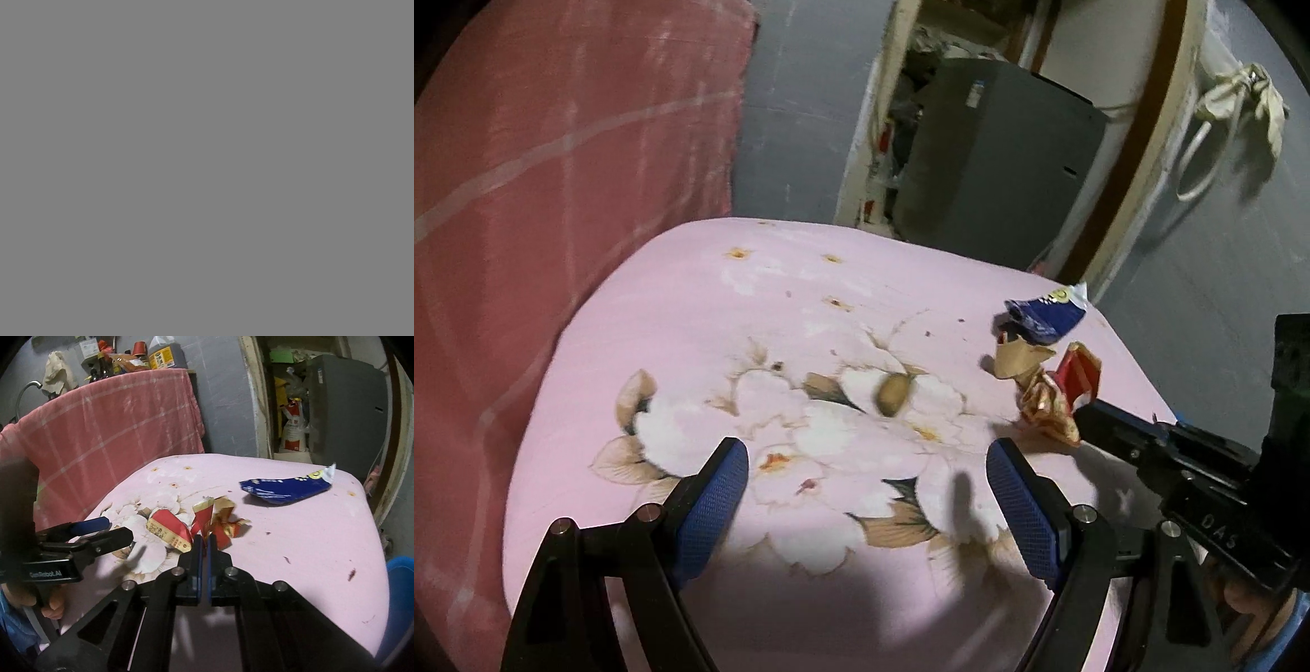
What's the depth of the surface at (189, 486) in this frame, in cm? Roughly is fine. 24 cm
Which has the larger depth value, the pink checked cloth located at (116, 426) or the crumpled blue snack wrapper located at (281, 489)? the pink checked cloth
The surface at (239, 497) or the pink floral tabletop located at (310, 542): which one is farther away from the camera? the surface at (239, 497)
I'd like to know how much farther the surface at (74, 439) is than the surface at (186, 557) from where the camera is. Measure in cm. Roughly is fine. 11 cm
Who's farther from the camera here, the surface at (139, 512) or the surface at (150, 421)? the surface at (150, 421)
I need the actual distance from the pink checked cloth located at (116, 426) to the pink floral tabletop located at (310, 542), not the on-screen one. Measure in cm. Roughly is fine. 39 cm
What's the range from the camera to the surface at (107, 460), in cm? Roughly is fine. 29 cm
Tell me the distance between the crumpled blue snack wrapper located at (281, 489) and the surface at (189, 486). Measure in cm. Roughly is fine. 13 cm
